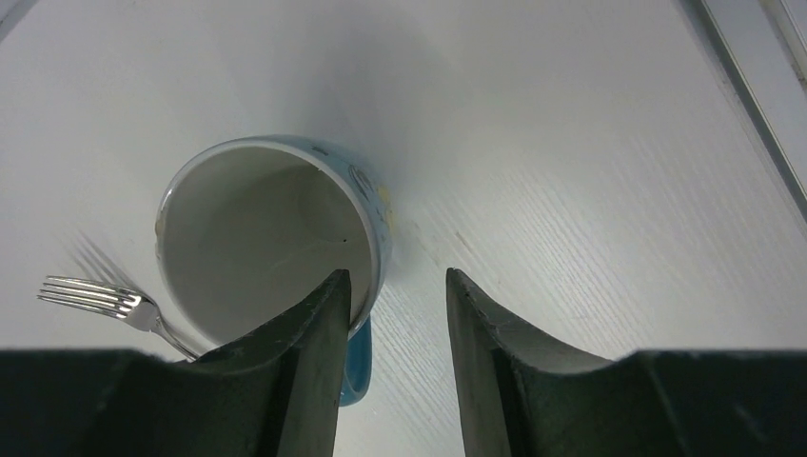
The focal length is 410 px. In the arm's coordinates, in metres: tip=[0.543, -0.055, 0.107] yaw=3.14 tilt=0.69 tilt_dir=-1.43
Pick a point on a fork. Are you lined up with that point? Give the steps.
Fork: at (122, 304)
Where the gripper would land if lowered vertically: (417, 226)
Error right in the picture ≈ -0.200 m
Error up in the picture ≈ -0.057 m
Picture right, in the arm's axes = (cos(yaw), sin(yaw)) = (cos(3.14), sin(3.14)) = (-1.000, 0.002)
Picture up, in the arm's axes = (-sin(yaw), cos(yaw)) = (-0.002, -1.000)
Move = error right · picture right + error up · picture up = -0.200 · (-1.000, 0.002) + (-0.057) · (-0.002, -1.000) = (0.200, 0.057) m
Goal = tip + move = (0.543, -0.055) + (0.200, 0.057) = (0.743, 0.002) m
Length of the move = √(0.200² + 0.057²) = 0.208 m
Lined up (within 0.02 m)? 0.208 ≥ 0.02, so no
